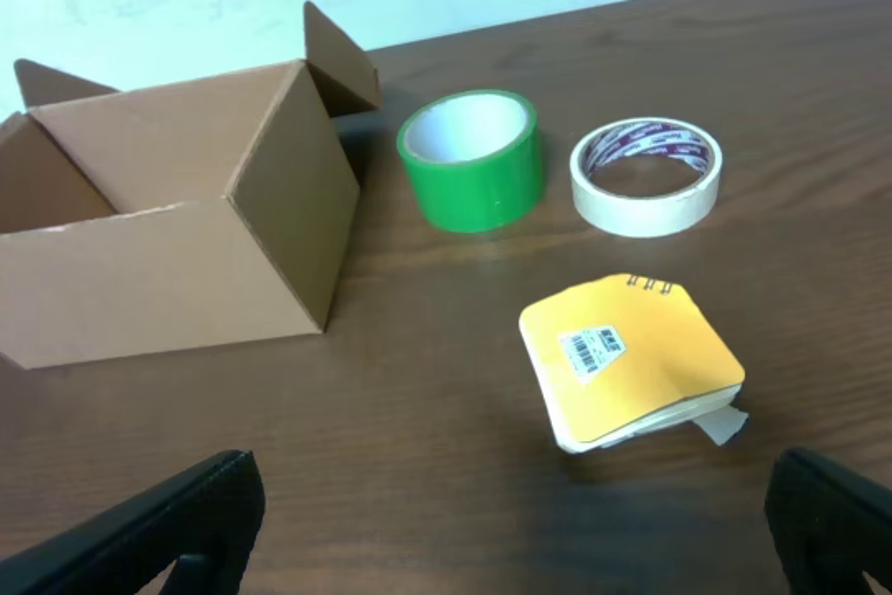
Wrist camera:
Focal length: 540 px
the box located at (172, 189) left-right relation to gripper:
Left
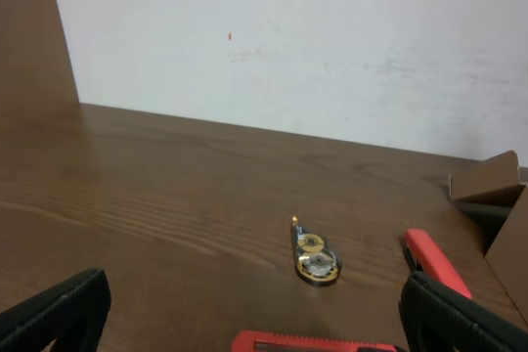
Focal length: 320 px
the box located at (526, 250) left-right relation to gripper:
Right
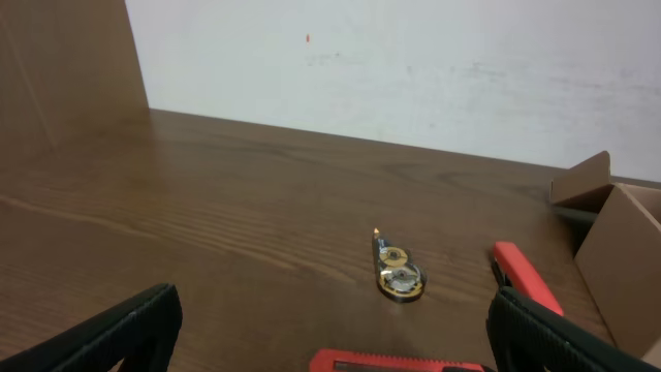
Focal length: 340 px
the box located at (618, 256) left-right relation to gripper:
Right
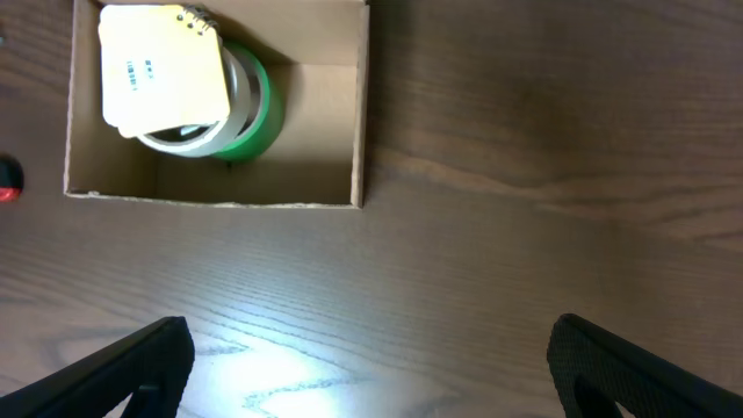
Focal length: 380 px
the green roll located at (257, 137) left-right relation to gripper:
Left
